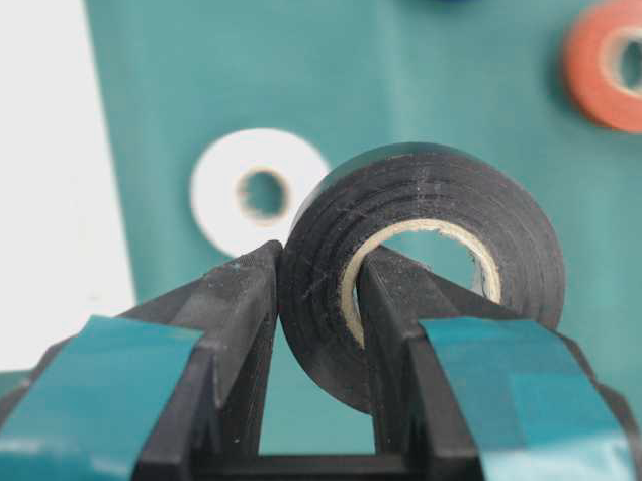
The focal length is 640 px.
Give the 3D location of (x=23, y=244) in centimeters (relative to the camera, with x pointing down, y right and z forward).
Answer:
(0.2, -18.0, 38.6)

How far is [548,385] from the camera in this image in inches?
3.18

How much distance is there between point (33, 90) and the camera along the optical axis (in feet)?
1.229

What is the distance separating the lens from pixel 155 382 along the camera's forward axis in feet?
0.262

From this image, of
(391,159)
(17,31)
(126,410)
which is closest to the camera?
(126,410)

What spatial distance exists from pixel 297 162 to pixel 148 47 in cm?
11.1

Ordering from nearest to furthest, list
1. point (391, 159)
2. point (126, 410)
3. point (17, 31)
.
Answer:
point (126, 410) → point (391, 159) → point (17, 31)

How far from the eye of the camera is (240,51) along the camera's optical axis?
1.228 feet

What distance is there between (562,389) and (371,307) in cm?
5.2

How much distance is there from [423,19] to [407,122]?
6.0 cm

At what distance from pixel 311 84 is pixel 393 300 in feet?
0.934

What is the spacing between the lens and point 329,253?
141mm

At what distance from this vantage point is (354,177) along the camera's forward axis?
136 mm

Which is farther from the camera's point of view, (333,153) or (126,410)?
(333,153)

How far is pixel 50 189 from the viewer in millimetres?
382

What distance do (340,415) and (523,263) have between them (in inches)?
11.33

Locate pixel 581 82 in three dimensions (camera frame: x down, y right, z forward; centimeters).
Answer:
(-8.9, 14.6, 36.1)

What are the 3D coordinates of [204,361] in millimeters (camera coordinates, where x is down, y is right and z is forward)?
(16, -15, 86)

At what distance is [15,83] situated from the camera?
37.4 centimetres

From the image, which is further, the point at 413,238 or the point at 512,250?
the point at 413,238

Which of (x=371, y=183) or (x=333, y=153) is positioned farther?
(x=333, y=153)

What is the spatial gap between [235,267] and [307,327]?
0.081 feet

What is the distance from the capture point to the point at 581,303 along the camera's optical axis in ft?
1.302
